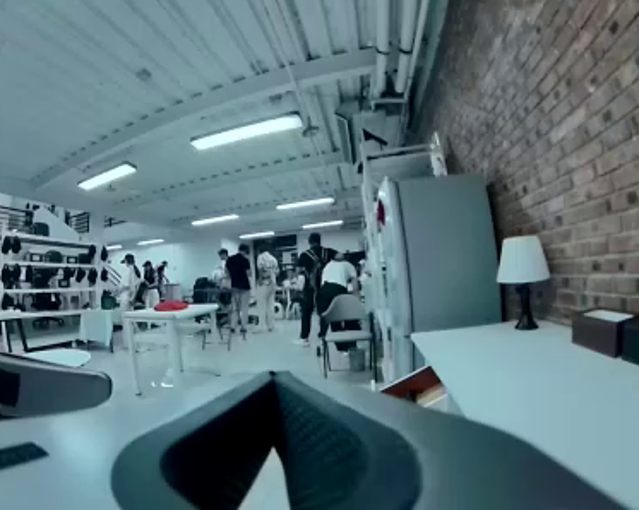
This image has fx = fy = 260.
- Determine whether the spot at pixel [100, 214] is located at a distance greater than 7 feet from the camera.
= yep
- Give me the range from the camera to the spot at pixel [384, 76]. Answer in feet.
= 6.0
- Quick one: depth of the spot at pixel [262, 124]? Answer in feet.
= 7.6
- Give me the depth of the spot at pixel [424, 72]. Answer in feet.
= 6.5
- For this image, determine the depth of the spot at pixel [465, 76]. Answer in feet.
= 4.3
